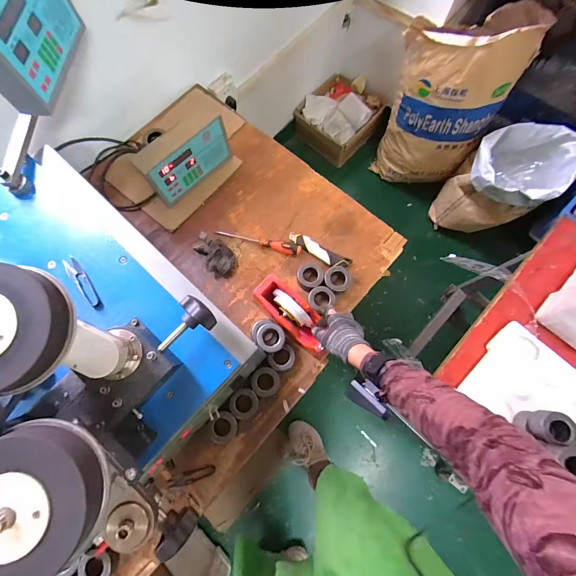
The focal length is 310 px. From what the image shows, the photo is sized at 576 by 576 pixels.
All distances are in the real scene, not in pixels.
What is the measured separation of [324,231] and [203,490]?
0.629 metres

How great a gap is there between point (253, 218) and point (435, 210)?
994 mm

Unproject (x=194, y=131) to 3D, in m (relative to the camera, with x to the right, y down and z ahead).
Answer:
(-0.215, -0.361, 0.696)

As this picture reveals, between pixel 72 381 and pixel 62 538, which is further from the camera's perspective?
pixel 72 381

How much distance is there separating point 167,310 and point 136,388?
137 mm

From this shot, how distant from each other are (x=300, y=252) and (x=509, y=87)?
0.952 meters

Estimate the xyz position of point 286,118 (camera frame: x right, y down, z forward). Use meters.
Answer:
(-0.010, -0.790, 1.426)

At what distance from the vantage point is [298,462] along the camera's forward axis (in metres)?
1.170

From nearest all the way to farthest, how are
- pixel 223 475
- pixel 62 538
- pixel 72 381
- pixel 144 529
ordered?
pixel 62 538 → pixel 144 529 → pixel 72 381 → pixel 223 475

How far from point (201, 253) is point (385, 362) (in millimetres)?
500

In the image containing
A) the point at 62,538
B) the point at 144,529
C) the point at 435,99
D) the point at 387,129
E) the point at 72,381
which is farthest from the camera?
the point at 387,129

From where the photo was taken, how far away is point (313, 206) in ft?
2.667

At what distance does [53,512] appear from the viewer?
0.286m

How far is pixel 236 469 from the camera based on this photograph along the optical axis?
671 mm

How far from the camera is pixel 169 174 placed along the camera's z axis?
0.723 m

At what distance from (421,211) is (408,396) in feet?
4.055

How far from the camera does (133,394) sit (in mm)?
456

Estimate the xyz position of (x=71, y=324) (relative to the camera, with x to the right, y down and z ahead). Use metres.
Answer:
(-0.246, 0.040, 0.348)

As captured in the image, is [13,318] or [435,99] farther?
[435,99]

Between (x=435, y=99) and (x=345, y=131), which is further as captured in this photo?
(x=345, y=131)

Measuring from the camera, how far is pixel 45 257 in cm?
52.7

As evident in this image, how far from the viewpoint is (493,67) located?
973mm

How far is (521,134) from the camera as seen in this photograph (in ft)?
3.764
